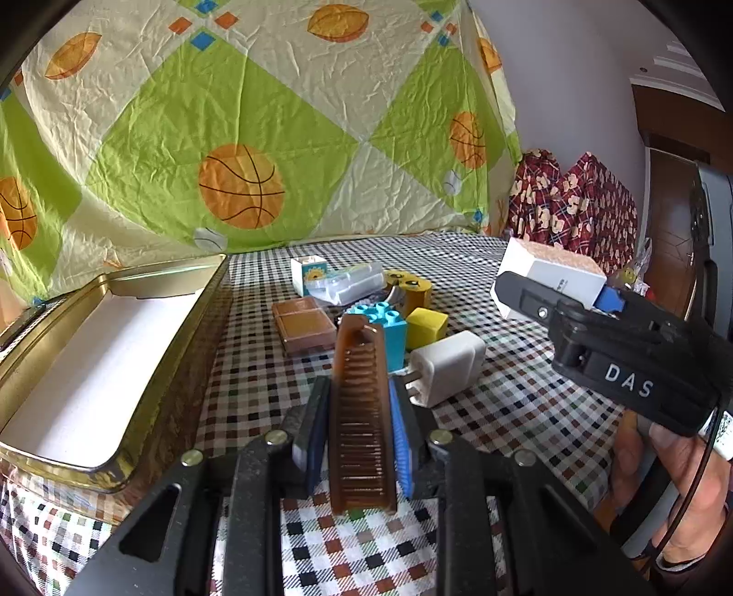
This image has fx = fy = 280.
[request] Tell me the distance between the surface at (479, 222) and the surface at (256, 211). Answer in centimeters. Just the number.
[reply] 56
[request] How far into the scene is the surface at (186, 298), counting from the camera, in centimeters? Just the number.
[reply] 29
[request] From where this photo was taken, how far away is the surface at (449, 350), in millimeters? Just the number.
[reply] 155
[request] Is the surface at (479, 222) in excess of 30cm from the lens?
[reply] yes
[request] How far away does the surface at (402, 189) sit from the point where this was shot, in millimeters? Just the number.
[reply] 563
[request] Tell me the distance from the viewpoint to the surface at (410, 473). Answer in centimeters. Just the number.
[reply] 7
